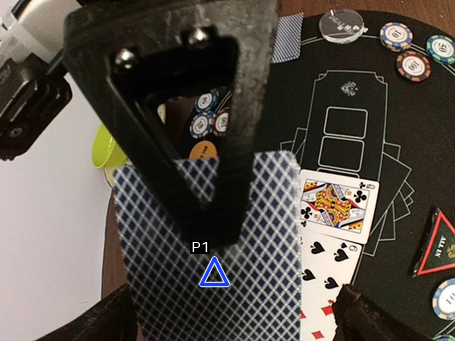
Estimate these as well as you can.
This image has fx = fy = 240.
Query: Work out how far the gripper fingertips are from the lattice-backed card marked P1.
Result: 3.0 cm
